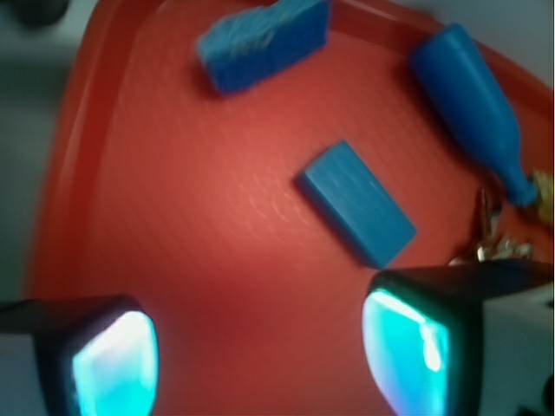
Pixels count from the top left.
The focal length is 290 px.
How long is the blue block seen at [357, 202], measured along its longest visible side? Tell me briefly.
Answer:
It's 2.4 in long.
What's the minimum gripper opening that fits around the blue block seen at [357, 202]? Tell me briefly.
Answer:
1.2 in wide.
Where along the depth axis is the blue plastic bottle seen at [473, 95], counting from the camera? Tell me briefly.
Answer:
About 5.8 in.
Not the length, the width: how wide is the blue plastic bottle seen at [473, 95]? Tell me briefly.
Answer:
I'd say 1.4 in.
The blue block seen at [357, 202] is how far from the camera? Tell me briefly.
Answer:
I'd estimate 5.5 in.
